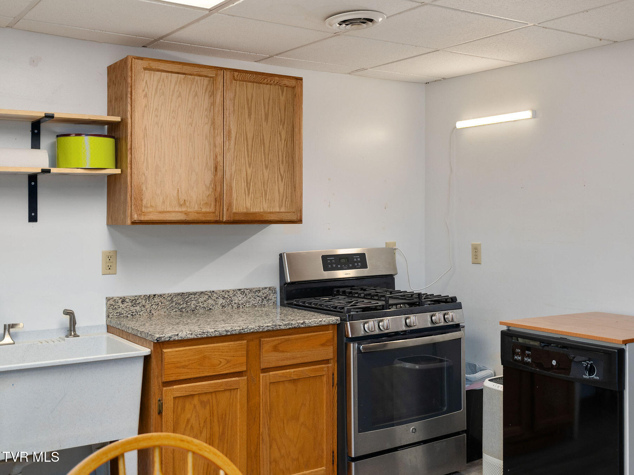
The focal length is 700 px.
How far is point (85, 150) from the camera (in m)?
3.126
